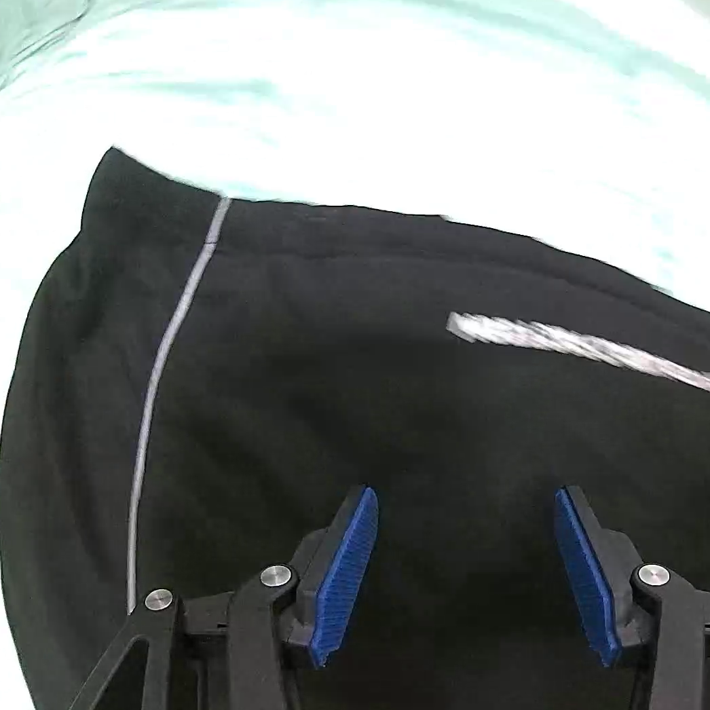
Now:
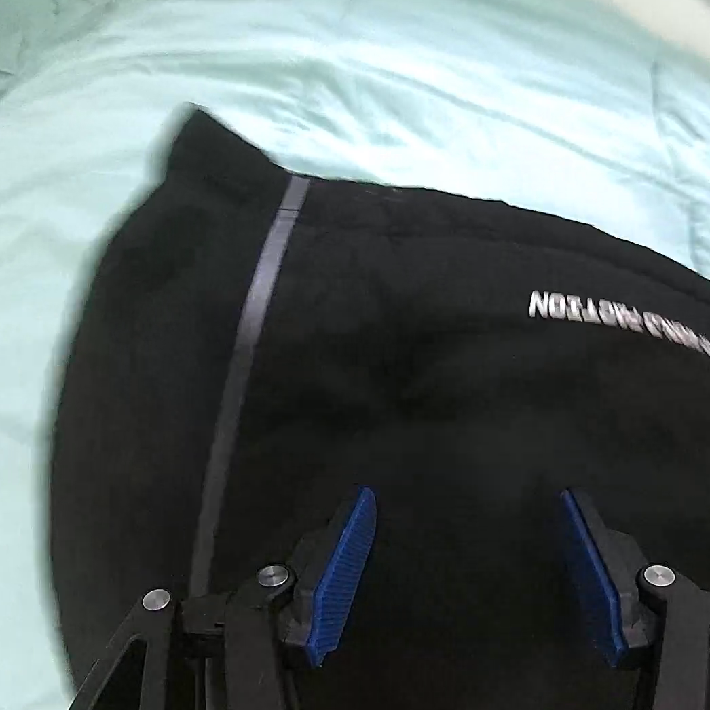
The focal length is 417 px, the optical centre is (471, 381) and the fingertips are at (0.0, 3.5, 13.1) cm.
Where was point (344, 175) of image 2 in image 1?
[275, 195]
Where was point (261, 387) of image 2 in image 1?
[180, 423]
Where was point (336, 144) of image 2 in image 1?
[280, 160]
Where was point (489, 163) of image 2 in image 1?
[436, 177]
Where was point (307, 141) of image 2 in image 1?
[252, 159]
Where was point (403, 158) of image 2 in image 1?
[346, 173]
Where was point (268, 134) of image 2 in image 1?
[213, 153]
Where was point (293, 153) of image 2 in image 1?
[236, 172]
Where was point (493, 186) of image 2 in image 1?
[437, 200]
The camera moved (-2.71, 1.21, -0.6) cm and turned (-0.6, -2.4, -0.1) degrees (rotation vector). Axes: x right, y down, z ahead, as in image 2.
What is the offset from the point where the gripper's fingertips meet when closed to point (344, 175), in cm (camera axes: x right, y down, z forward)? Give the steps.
Same point in image 1: (275, 195)
Lens distortion: too large to triangulate
Estimated depth ≈ 24.0 cm
Right of the camera ≈ -8.3 cm
Down from the camera ≈ -13.5 cm
Offset = (right, down, depth) − fingertips = (-8.3, -13.5, 24.0) − (0.0, 3.5, 13.1) = (-8.3, -17.0, 10.9) cm
Between the fingers? no
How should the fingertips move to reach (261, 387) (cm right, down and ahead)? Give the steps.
Same point in image 1: (180, 423)
Lens distortion: too large to triangulate
Estimated depth ≈ 15.0 cm
Right of the camera ≈ -8.3 cm
Down from the camera ≈ 0.3 cm
Offset = (right, down, depth) − fingertips = (-8.3, 0.3, 15.0) − (0.0, 3.5, 13.1) = (-8.3, -3.2, 1.9) cm
Between the fingers? no
